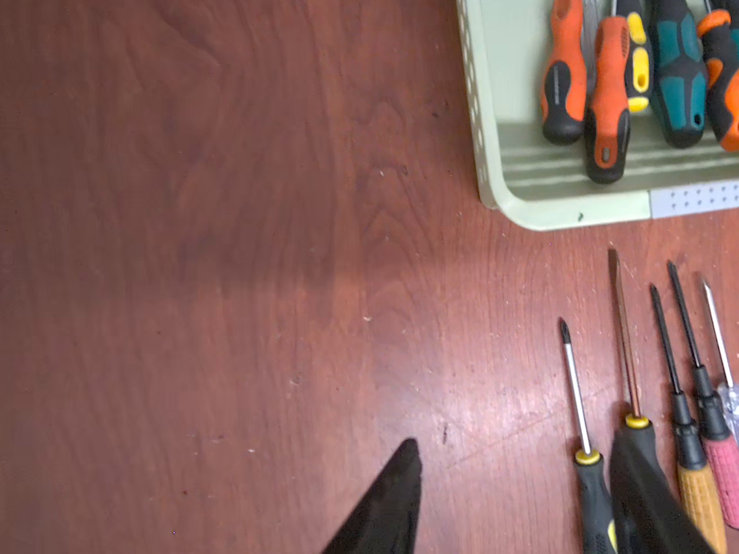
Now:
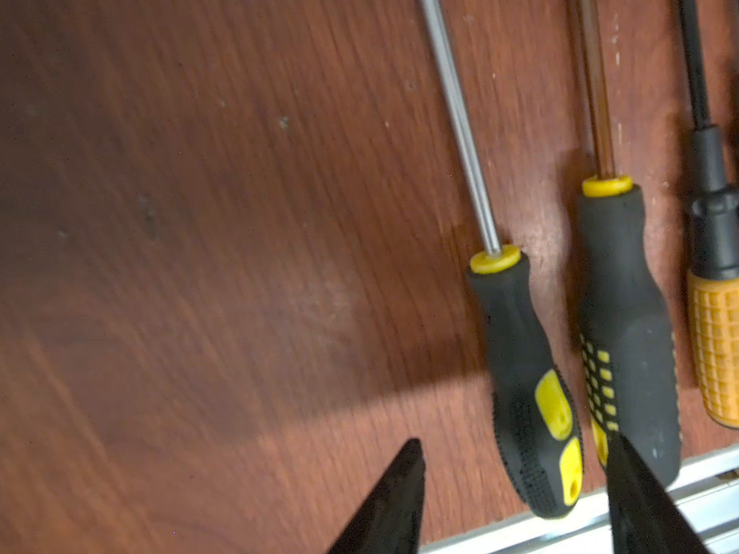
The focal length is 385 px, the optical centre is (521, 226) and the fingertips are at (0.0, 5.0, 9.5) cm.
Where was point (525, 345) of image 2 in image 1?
[601, 506]
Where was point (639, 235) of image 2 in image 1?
[653, 443]
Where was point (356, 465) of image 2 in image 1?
out of view
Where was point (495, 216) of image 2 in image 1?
[589, 436]
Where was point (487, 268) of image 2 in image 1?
[584, 461]
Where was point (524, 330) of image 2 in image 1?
[601, 497]
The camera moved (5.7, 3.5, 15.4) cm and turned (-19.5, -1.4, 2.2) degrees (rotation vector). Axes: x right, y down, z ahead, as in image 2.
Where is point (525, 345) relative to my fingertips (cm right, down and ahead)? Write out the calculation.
In image 1: (601, 506)
Lens distortion: small
Corrected for the turn = (601, 506) rotated by (19.5, 1.4, -2.2) degrees = (604, 338)
Parallax in x = 604 - 525 = 79 px
Pixels from centre = 604 - 521 = 83 px
Depth = (focal length · move right - pixels from centre · move ahead) / parallax = (385 · 5.7 - 83 · 15.4) / 79 = (2194.5 - 1278.2) / 79 = 916.3 / 79 = 11.6 cm
Right of the camera ≈ 0.1 cm
Down from the camera ≈ 3.3 cm
From the fingertips = (right, down, depth) - fingertips = (0.1, 3.3, 11.6) - (0.0, 5.0, 9.5) = (0.1, -1.7, 2.1) cm
Between the fingers? no
